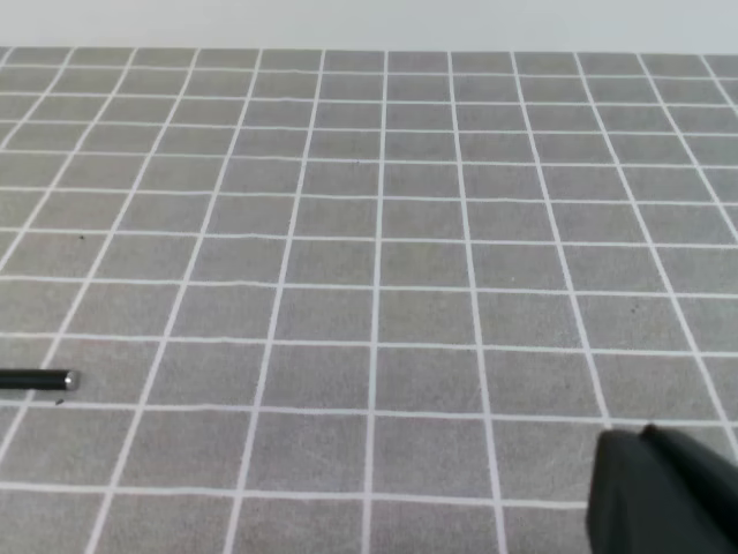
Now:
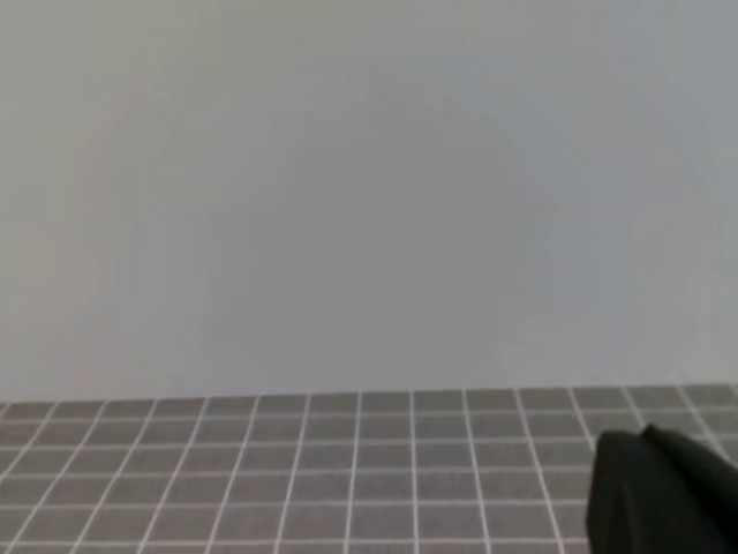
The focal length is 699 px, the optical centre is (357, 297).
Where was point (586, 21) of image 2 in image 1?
out of view
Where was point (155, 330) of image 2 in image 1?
out of view
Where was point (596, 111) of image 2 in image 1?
out of view
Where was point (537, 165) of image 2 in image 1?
out of view
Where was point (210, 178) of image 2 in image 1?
out of view
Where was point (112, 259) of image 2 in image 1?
out of view
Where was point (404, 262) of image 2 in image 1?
out of view
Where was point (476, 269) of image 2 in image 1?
out of view
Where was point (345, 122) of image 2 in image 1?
out of view
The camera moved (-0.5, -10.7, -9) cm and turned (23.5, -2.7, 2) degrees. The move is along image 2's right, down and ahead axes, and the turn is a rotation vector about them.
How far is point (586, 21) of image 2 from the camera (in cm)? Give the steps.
Same point in image 1: out of view, so can't triangulate
Depth by eye ≈ 56.7 cm
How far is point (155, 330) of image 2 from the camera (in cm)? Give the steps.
Same point in image 1: out of view, so can't triangulate
Depth by eye ≈ 70.4 cm
